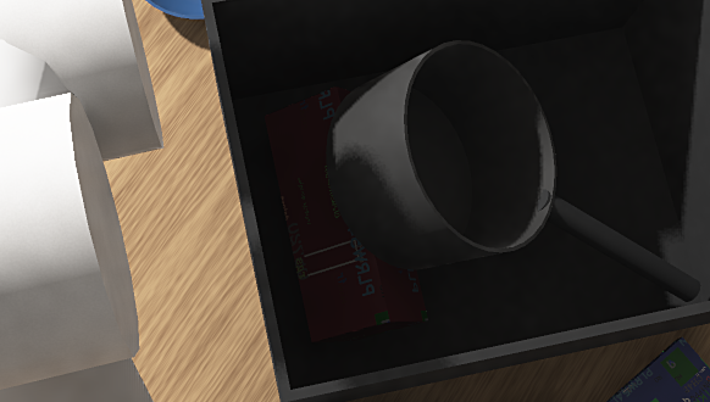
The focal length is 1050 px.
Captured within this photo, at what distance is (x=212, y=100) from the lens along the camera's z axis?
980mm

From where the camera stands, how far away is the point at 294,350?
3.040 feet

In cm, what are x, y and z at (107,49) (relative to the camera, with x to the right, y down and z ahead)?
(-10.3, -6.3, 43.7)

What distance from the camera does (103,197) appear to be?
1.366 ft

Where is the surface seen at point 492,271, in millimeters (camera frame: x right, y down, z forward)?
(125, 64, 955)

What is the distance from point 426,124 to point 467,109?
0.126ft

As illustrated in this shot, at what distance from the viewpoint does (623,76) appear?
1.009m

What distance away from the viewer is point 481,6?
89.0 centimetres

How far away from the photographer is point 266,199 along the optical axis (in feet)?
3.141

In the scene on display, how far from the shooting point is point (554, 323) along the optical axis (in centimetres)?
94.7

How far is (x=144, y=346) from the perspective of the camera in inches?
36.29
